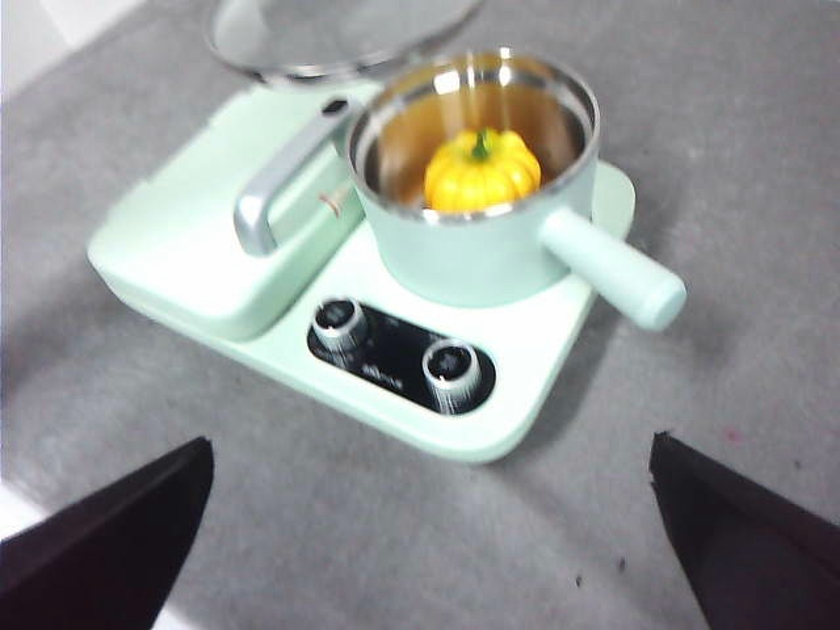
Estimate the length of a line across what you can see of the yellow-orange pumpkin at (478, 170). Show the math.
Real span ~ 7.8 cm
Endpoints: (424, 177), (538, 164)
Apparent span = sqrt((538 - 424)**2 + (177 - 164)**2) = 115 px
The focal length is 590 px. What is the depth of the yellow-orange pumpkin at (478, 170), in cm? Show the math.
Distance from the camera = focal length * real span / apparent span = 590 * 7.8 / 115 = 40.0 cm
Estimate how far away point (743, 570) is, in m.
0.09
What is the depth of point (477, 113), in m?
0.41
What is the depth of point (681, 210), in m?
0.49
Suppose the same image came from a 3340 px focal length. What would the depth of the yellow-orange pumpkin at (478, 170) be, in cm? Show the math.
Distance from the camera = focal length * real span / apparent span = 3340 * 7.8 / 115 = 226.5 cm
